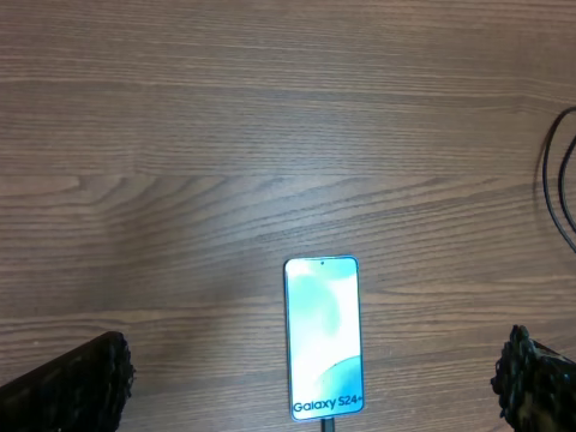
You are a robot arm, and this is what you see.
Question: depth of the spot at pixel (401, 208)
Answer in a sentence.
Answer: Relative to the camera, the spot at pixel (401, 208) sits at a depth of 41.9 centimeters.

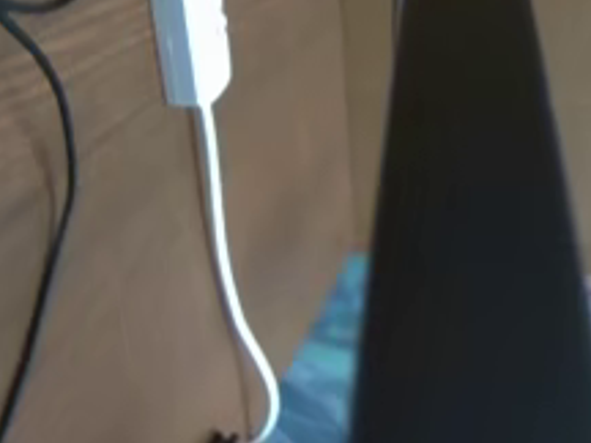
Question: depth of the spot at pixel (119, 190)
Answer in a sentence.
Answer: Relative to the camera, the spot at pixel (119, 190) sits at a depth of 58.2 centimeters.

